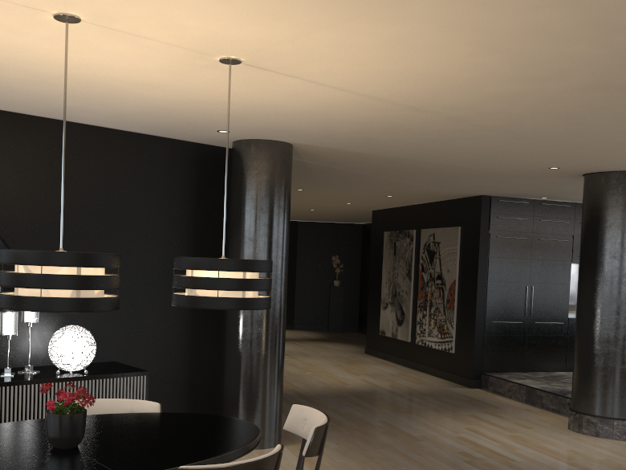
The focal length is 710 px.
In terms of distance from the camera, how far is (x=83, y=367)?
5.27 meters

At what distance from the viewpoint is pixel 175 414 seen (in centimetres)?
400

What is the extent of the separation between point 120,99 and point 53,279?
2.24 meters

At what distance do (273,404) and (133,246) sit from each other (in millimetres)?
1862

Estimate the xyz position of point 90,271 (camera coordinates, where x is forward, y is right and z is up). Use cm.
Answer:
(313, -99, -16)

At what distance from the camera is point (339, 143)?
633 cm

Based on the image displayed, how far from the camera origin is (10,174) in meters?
5.43

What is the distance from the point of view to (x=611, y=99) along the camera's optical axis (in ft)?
14.5

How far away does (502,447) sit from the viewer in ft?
21.8

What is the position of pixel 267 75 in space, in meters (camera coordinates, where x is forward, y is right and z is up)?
(4.15, -0.26, 0.91)

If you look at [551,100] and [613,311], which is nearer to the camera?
[551,100]

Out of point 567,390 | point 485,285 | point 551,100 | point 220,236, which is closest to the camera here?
point 551,100

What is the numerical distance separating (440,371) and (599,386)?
3695mm

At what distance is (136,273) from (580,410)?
480 centimetres

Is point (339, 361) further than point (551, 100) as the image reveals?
Yes

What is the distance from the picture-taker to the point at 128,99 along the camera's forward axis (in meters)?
4.89

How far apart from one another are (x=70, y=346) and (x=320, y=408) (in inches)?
145

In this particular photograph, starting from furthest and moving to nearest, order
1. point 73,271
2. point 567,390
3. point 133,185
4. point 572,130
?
point 567,390 → point 133,185 → point 572,130 → point 73,271

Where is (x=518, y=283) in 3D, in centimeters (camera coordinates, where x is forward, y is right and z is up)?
(1023, 294, -70)

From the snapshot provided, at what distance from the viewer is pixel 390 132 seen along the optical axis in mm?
5759

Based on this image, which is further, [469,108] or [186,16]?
[469,108]

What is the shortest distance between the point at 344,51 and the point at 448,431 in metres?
4.81

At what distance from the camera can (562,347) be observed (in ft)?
34.3
